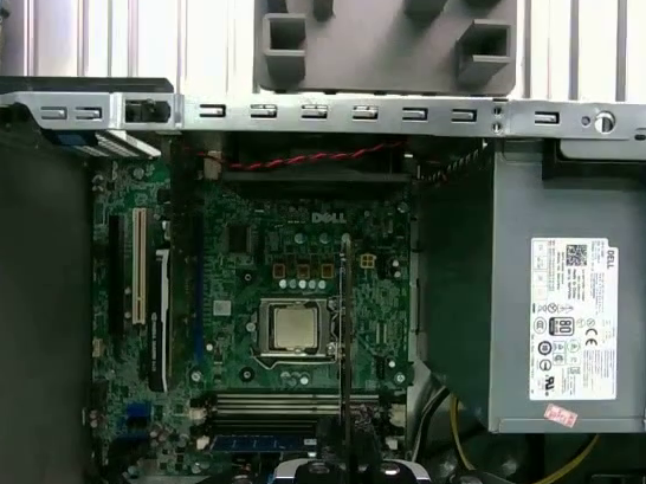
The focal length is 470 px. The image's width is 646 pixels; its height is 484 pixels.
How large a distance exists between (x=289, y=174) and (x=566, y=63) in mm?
293

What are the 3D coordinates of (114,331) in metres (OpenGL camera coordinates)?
(-0.159, -0.068, -0.351)

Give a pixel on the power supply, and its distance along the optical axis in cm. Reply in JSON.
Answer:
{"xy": [553, 294], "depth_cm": 22.5}

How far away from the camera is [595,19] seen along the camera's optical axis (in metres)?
0.385

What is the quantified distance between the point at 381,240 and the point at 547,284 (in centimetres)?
15.5

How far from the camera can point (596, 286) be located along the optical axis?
22.5cm

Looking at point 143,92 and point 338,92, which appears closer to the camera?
point 143,92

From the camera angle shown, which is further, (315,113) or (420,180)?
(420,180)

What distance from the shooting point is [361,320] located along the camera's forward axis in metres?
0.364

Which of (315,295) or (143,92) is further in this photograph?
(315,295)

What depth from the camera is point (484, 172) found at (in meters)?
0.236

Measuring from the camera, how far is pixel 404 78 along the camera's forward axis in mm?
373

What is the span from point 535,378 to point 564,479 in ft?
0.458

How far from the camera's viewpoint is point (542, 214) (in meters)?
0.225

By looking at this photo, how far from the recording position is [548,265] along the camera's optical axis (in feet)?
0.737

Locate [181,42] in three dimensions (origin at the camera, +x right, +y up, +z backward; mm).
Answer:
(-112, 159, -372)

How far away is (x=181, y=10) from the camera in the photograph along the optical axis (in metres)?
0.372

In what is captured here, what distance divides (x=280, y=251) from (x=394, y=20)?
0.203 meters

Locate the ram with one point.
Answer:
[344, 317]
